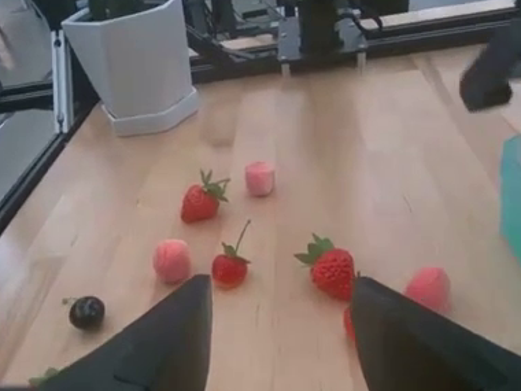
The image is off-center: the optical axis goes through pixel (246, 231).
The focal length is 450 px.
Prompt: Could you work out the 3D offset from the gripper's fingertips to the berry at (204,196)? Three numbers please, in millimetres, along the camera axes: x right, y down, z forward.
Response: (-47, -47, 295)

